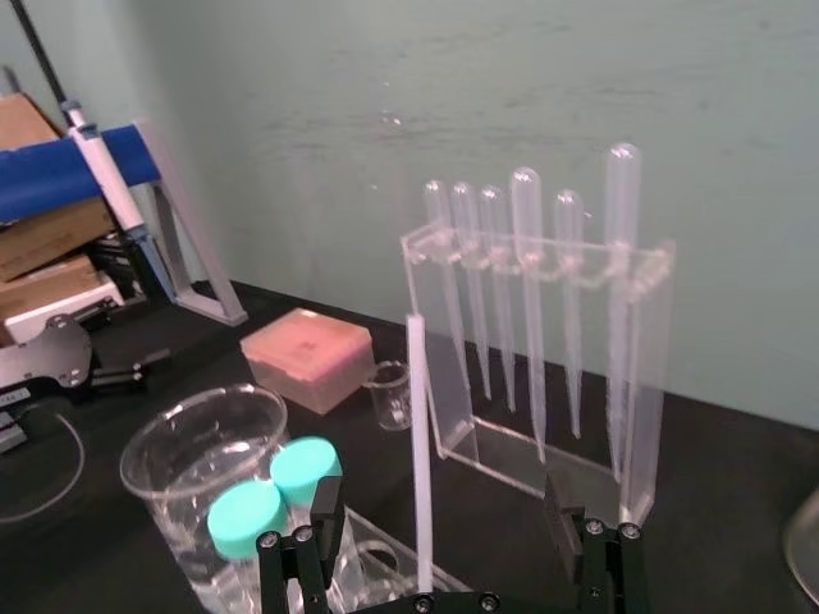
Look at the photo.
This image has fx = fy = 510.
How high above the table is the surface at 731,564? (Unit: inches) 0.0 inches
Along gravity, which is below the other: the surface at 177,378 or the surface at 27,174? the surface at 177,378
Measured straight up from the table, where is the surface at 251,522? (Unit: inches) 4.8 inches
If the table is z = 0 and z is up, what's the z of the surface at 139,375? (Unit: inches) 4.2 inches
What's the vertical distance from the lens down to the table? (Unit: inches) 11.7 inches
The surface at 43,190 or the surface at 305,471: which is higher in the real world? the surface at 43,190
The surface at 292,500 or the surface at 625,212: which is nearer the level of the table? the surface at 292,500
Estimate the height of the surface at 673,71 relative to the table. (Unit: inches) 8.9 inches
